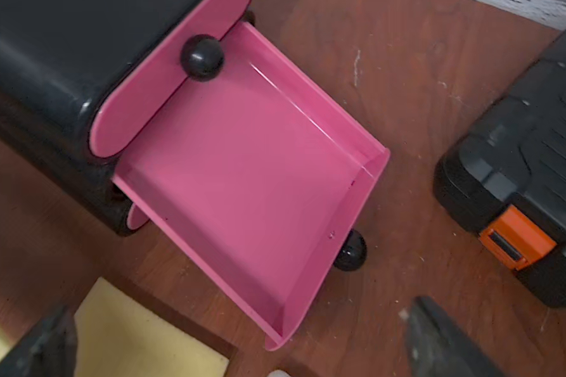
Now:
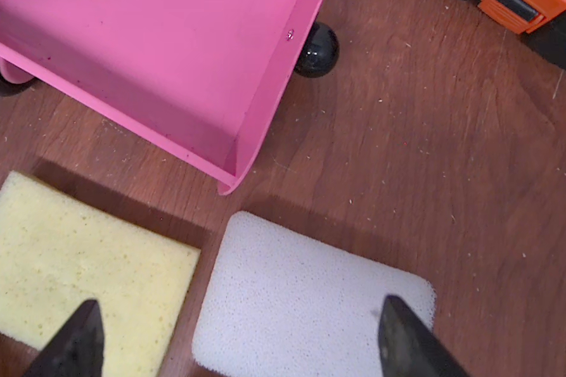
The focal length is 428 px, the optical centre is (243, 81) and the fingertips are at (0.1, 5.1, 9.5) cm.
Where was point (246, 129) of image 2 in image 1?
[291, 302]
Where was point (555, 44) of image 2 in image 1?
[537, 283]
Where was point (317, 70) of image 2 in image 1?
[349, 265]
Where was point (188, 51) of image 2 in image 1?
[258, 234]
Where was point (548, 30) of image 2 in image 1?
[531, 271]
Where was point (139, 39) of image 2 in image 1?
[226, 217]
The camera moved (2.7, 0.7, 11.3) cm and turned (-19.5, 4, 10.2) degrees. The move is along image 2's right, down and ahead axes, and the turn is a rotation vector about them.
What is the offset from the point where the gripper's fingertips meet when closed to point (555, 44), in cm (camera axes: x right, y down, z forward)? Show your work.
Same point in image 1: (537, 283)
Lens distortion: small
With the camera's turn undone = (537, 283) rotated by (19.5, -4, -10.2) degrees = (491, 75)
Shift in x = 491 - 555 = -64 px
Pixels from centre = 491 - 243 = 248 px
Depth = (focal length · move right - pixels from centre · move ahead) / shift = (428 · 2.7 - 248 · 11.3) / (-64) = (1155.6 - 2802.4) / (-64) = -1646.8 / (-64) = 25.7 cm
Right of the camera ≈ 18.9 cm
Down from the camera ≈ -2.1 cm
From the fingertips = (right, down, depth) - fingertips = (18.9, -2.1, 25.7) - (0.1, 5.1, 9.5) = (18.8, -7.2, 16.2) cm
Is that point where the fingertips would close? no
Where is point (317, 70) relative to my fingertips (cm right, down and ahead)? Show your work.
Same point in image 1: (349, 265)
Lens distortion: small, but non-square pixels can throw off triangulation
Depth ≈ 24.1 cm
Right of the camera = (x - centre x) · depth / focal length = (317 - 243) · 24.1 / 428 = 4.2 cm
Down from the camera = (y - centre y) · depth / focal length = (70 - 81) · 24.1 / 428 = -0.6 cm
From the fingertips = (right, down, depth) - fingertips = (4.2, -0.6, 24.1) - (0.1, 5.1, 9.5) = (4.1, -5.7, 14.6) cm
Is that point where the fingertips would close? no
